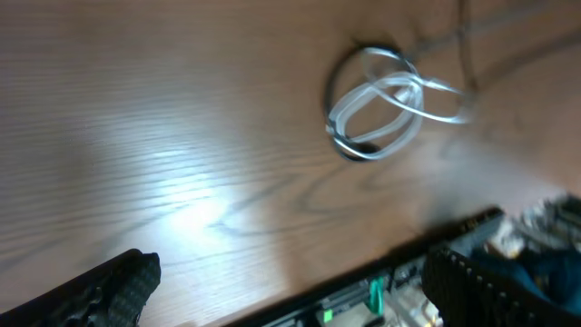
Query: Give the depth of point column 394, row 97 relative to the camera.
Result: 341 mm
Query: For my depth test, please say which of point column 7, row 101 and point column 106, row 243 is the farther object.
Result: point column 106, row 243
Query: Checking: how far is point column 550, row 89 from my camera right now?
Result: 495 mm
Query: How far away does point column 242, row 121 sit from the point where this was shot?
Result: 268 mm
